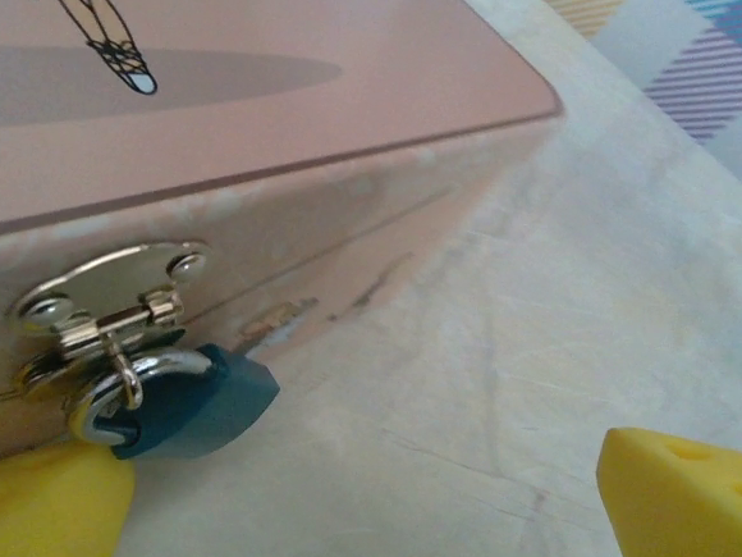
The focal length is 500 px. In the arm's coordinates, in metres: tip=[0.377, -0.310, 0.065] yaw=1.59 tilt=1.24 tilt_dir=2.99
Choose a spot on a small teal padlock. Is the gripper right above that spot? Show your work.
Small teal padlock: at (188, 403)
Going straight down, the gripper lands at: (284, 522)
Error right in the picture ≈ -0.033 m
Error up in the picture ≈ 0.003 m
Picture right, in the arm's axes = (cos(yaw), sin(yaw)) = (cos(1.59), sin(1.59)) = (-0.019, 1.000)
Picture up, in the arm's axes = (-sin(yaw), cos(yaw)) = (-1.000, -0.019)
Move = error right · picture right + error up · picture up = -0.033 · (-0.019, 1.000) + 0.003 · (-1.000, -0.019) = (-0.002, -0.033) m
Goal = tip + move = (0.377, -0.310) + (-0.002, -0.033) = (0.375, -0.343) m
Length of the move = √((-0.002)² + (-0.033)²) = 0.033 m
Lined up (within 0.02 m)? 0.033 ≥ 0.02, so no
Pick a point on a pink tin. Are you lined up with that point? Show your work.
Pink tin: at (252, 101)
Going straight down, the gripper lands at: (284, 522)
Error right in the picture ≈ -0.038 m
Error up in the picture ≈ 0.028 m
Picture right, in the arm's axes = (cos(yaw), sin(yaw)) = (cos(1.59), sin(1.59)) = (-0.019, 1.000)
Picture up, in the arm's axes = (-sin(yaw), cos(yaw)) = (-1.000, -0.019)
Move = error right · picture right + error up · picture up = -0.038 · (-0.019, 1.000) + 0.028 · (-1.000, -0.019) = (-0.027, -0.039) m
Goal = tip + move = (0.377, -0.310) + (-0.027, -0.039) = (0.350, -0.349) m
Length of the move = √((-0.027)² + (-0.039)²) = 0.047 m
Lined up (within 0.02 m)? 0.047 ≥ 0.02, so no
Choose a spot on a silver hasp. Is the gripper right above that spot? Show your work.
Silver hasp: at (111, 311)
Going straight down, the gripper lands at: (284, 522)
Error right in the picture ≈ -0.047 m
Error up in the picture ≈ 0.000 m
Picture right, in the arm's axes = (cos(yaw), sin(yaw)) = (cos(1.59), sin(1.59)) = (-0.019, 1.000)
Picture up, in the arm's axes = (-sin(yaw), cos(yaw)) = (-1.000, -0.019)
Move = error right · picture right + error up · picture up = -0.047 · (-0.019, 1.000) + 0.000 · (-1.000, -0.019) = (0.001, -0.047) m
Goal = tip + move = (0.377, -0.310) + (0.001, -0.047) = (0.378, -0.357) m
Length of the move = √(0.001² + (-0.047)²) = 0.047 m
Lined up (within 0.02 m)? 0.047 ≥ 0.02, so no
